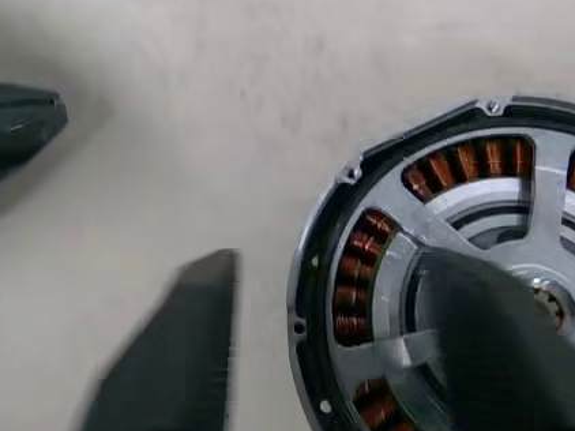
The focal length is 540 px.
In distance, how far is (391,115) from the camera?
0.488 feet

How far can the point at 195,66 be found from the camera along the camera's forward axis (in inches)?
6.13

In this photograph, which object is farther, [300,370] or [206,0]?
[206,0]

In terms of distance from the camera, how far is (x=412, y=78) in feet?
0.49

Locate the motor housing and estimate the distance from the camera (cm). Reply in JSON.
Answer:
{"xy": [382, 266], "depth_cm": 10.7}

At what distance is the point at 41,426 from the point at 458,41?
154 mm

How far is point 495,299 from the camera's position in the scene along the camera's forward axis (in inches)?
2.98

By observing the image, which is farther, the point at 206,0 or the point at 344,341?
the point at 206,0

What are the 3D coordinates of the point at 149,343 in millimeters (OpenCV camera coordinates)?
(-18, 17, 69)

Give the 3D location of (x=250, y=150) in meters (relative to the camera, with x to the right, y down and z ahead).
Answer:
(-0.010, -0.018, 0.149)

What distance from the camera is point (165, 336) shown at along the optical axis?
7.0cm

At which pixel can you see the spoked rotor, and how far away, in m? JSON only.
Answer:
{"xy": [552, 198], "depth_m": 0.103}

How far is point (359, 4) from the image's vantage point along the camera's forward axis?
6.17 inches

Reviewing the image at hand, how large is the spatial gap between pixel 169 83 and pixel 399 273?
9.0 centimetres

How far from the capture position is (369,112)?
149mm

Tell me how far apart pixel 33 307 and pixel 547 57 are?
0.16m

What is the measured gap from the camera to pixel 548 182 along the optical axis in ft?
0.34

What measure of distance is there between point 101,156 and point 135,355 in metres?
0.10
